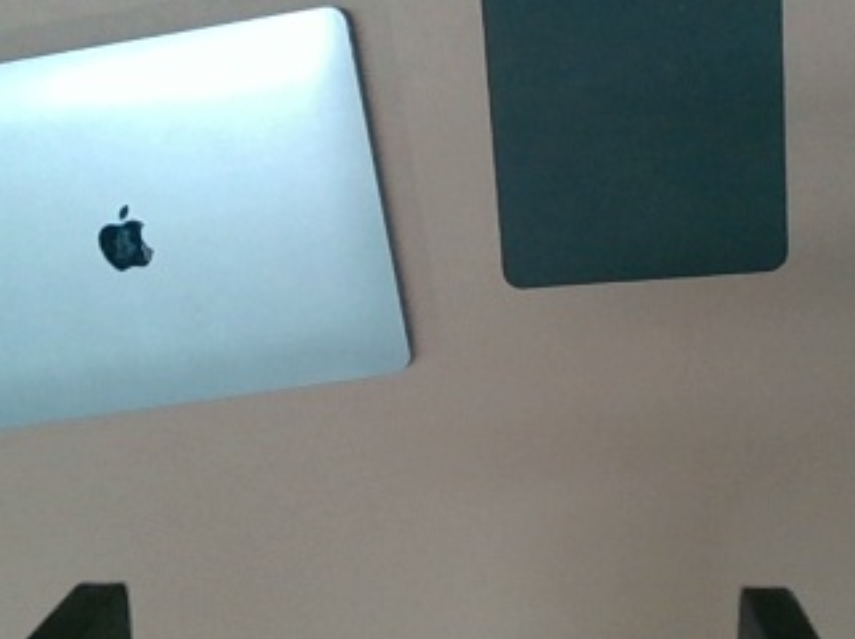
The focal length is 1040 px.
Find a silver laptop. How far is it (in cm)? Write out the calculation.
Pixel: (113, 227)
Opposite edges: (86, 48), (148, 405)
Size in pixels = √((148 − 86)² + (405 − 48)²) = 362 px
Physical size ≈ 21.2 cm
Depth = focal length × physical size ÷ size in pixels = 1040 × 21.2 ÷ 362 = 60.9 cm
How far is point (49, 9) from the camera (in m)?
0.578
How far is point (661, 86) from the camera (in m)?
0.575
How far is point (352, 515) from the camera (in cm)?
64.3
